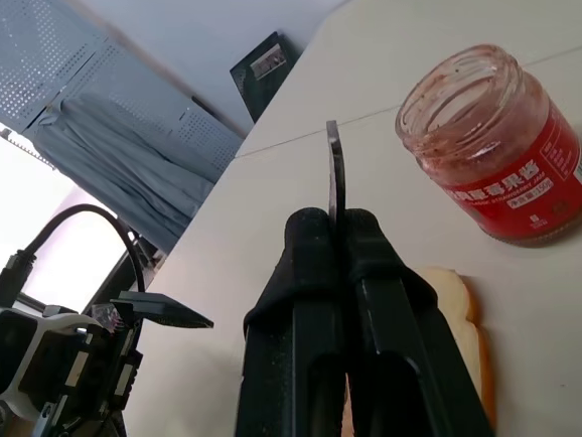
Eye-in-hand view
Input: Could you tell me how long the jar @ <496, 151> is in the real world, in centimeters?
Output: Around 9 cm, longest side.
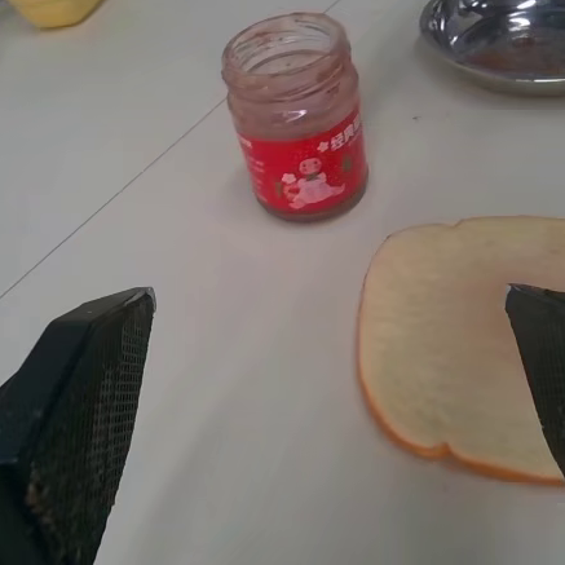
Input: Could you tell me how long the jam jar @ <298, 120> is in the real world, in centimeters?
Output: Around 9 cm, longest side.
